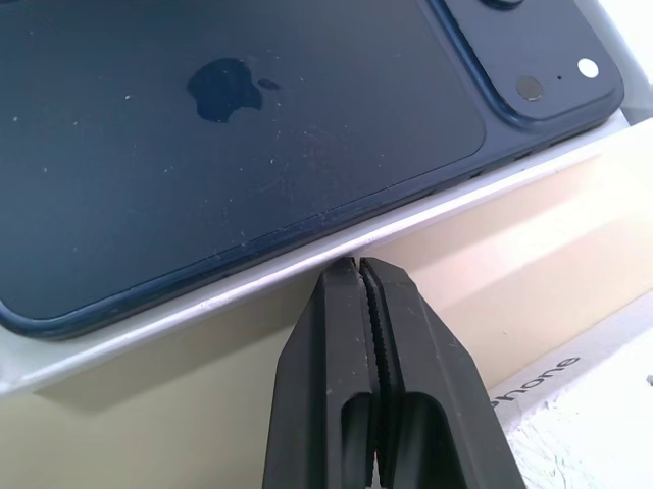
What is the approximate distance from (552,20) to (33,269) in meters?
0.135

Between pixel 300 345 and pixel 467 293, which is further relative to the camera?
pixel 467 293

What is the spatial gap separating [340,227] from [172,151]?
3.9cm

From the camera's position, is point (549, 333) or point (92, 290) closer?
point (92, 290)

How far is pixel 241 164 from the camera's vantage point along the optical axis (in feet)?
0.279

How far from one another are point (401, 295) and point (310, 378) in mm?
23

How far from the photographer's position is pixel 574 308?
0.403ft

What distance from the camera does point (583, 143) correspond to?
107 mm

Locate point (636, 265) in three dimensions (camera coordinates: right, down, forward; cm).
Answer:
(10.4, 0.7, 13.1)

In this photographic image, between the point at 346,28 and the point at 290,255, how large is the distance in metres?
0.057

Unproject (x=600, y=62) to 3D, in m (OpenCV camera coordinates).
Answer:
(0.073, -0.047, 0.103)

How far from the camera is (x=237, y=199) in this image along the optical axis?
0.273 ft

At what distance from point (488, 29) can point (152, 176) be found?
89 millimetres

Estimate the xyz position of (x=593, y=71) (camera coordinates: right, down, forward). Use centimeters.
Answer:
(7.0, -4.5, 10.2)

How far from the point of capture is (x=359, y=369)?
0.200 ft

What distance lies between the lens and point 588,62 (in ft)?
0.337

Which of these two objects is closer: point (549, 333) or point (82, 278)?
point (82, 278)

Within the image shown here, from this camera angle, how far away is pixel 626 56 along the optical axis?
0.113 meters

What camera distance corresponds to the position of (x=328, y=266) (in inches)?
3.45

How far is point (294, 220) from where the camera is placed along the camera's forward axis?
0.276 feet

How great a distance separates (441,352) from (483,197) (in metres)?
0.051
